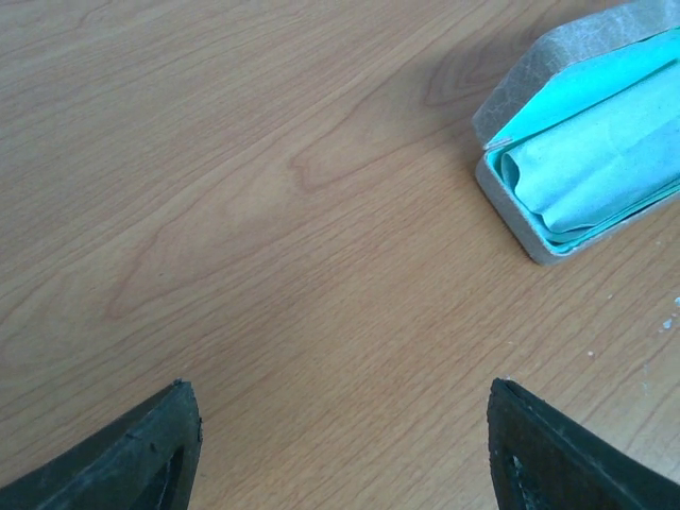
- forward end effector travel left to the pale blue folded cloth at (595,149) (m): 0.164
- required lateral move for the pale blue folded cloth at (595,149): right
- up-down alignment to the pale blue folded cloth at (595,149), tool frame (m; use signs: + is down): -0.030
